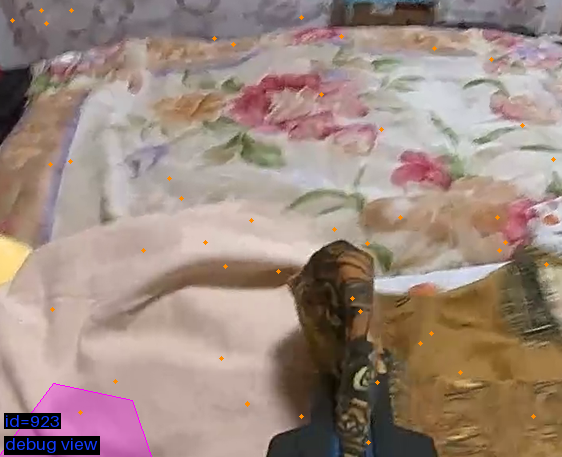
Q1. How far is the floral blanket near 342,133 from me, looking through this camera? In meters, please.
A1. 0.845 metres

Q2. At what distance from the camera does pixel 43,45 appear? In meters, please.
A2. 1.750 metres

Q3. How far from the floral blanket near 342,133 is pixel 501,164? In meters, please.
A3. 0.278 metres

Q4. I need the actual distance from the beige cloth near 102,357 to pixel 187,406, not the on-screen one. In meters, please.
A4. 0.037 metres

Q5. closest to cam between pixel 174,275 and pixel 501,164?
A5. Pixel 174,275

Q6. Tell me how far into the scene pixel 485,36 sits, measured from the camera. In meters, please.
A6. 1.177 metres

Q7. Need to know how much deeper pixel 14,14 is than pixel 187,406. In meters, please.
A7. 1.498 metres

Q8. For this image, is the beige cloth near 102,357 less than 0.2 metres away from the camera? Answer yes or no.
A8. Yes

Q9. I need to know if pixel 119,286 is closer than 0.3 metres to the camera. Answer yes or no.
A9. Yes

